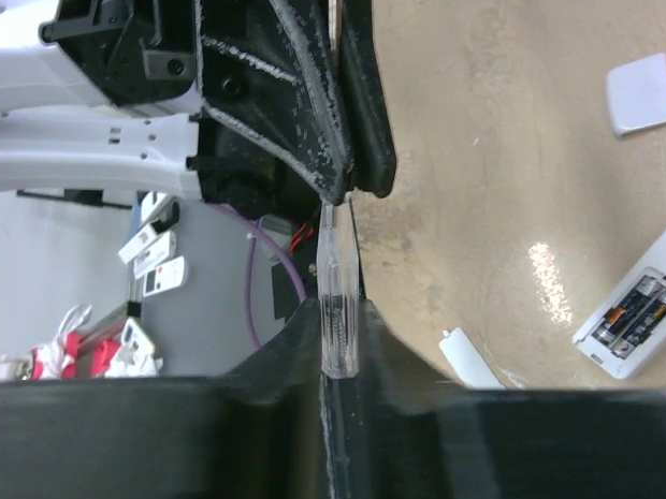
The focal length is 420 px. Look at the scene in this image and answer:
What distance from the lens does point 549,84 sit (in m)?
0.32

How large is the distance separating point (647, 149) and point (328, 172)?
0.818 feet

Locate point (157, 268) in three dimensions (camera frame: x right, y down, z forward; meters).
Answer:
(-0.287, 0.032, 0.695)

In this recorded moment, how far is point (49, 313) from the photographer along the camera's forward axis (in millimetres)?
2061

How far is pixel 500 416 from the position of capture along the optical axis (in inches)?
1.25

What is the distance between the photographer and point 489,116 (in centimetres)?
34.9

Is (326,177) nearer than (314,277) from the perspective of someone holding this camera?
Yes

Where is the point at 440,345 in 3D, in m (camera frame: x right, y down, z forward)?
(0.086, 0.076, 0.333)

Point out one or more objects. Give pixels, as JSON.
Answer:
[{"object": "clear handle", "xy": [337, 296]}]

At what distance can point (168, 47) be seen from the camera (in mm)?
155

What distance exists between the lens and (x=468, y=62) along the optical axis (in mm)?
375

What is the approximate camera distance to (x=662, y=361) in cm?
23.1

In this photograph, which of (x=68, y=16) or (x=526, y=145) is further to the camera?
(x=526, y=145)

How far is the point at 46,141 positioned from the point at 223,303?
0.951 feet

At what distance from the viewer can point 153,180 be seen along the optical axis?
365mm

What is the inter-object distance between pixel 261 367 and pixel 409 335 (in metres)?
0.29

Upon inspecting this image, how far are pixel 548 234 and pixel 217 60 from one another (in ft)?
0.81

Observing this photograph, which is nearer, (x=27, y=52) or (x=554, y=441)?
(x=554, y=441)
